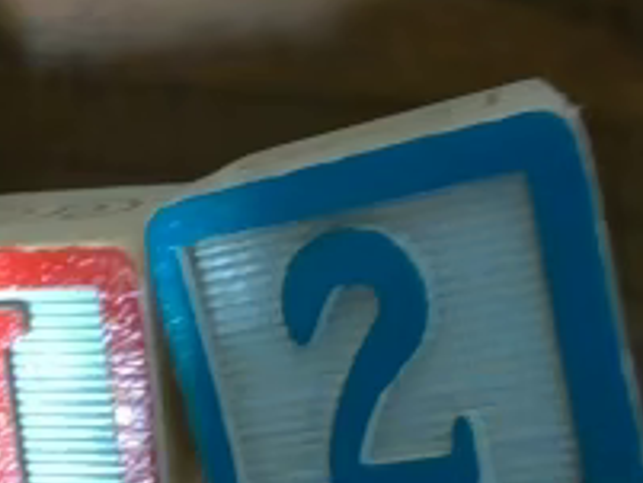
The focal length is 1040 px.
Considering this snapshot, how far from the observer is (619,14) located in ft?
0.311

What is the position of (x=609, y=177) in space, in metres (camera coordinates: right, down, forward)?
(0.024, -0.005, 0.097)

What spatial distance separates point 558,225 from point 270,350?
0.80 inches

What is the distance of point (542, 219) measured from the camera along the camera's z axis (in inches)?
2.71

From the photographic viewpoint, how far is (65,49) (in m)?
0.102

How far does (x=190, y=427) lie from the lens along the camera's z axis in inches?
2.93

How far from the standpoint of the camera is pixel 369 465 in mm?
73

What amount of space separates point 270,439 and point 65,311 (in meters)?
0.018

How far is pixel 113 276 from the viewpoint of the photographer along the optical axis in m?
0.073

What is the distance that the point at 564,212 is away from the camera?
69mm

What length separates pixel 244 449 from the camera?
0.244 feet

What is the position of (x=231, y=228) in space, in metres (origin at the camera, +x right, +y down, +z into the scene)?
(-0.006, -0.001, 0.072)

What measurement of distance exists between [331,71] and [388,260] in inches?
1.30

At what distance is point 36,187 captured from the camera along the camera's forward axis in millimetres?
105

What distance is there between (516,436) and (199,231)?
0.99 inches

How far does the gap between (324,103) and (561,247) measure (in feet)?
0.119

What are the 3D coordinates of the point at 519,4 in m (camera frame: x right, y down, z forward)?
(0.016, -0.020, 0.096)
